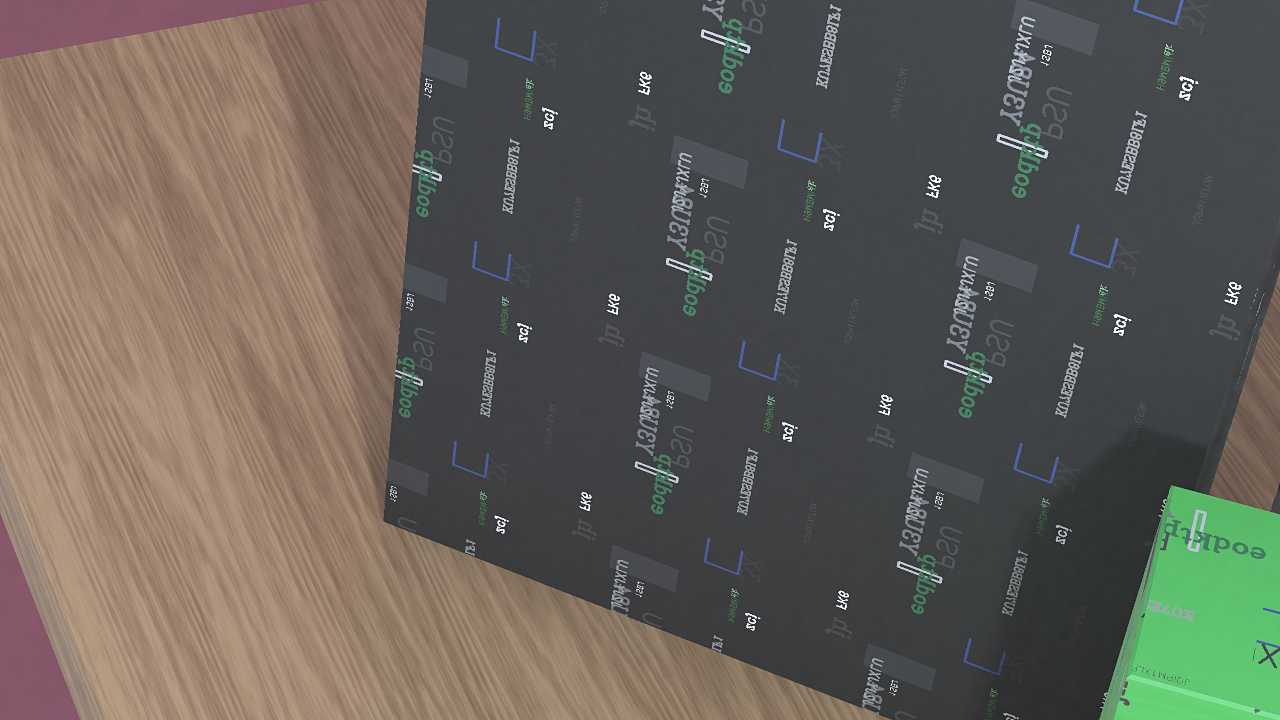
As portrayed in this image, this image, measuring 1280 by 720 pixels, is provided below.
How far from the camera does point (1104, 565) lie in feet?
3.106

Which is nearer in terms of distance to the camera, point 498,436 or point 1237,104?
point 1237,104

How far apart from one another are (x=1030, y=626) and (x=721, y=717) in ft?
0.312

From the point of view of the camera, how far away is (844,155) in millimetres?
892

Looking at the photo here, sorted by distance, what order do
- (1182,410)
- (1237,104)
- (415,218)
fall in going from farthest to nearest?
(415,218)
(1182,410)
(1237,104)

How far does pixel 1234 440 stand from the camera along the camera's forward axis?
111.1cm

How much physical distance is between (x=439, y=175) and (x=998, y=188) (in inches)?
6.14

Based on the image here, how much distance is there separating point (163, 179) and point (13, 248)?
55 millimetres

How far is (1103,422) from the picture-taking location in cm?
91.5

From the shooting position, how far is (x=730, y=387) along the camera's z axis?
0.959 m

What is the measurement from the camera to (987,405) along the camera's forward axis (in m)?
0.927

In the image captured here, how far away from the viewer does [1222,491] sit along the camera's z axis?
109.5 centimetres

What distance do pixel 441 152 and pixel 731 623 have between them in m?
0.165

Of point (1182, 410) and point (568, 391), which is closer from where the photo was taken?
point (1182, 410)

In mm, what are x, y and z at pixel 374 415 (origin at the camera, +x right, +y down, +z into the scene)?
(-78, 16, 1080)

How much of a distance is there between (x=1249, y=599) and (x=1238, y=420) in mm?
284

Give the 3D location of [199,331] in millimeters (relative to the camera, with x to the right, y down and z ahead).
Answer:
(-132, -9, 1097)

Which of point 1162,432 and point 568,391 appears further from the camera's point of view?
point 568,391

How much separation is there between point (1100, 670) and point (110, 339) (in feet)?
1.038

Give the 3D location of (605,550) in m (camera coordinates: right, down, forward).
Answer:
(-0.010, 0.053, 1.020)

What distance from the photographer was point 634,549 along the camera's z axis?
3.329 feet

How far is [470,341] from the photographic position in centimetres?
98.7

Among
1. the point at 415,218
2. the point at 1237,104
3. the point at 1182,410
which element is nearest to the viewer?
the point at 1237,104
